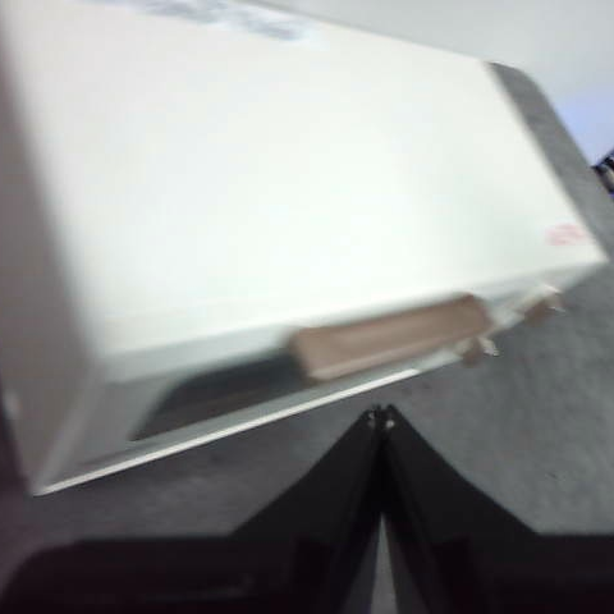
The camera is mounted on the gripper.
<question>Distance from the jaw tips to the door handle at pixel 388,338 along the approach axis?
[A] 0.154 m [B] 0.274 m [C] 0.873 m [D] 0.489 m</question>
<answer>A</answer>
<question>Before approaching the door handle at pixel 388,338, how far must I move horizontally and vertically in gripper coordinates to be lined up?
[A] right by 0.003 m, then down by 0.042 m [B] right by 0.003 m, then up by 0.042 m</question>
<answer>A</answer>
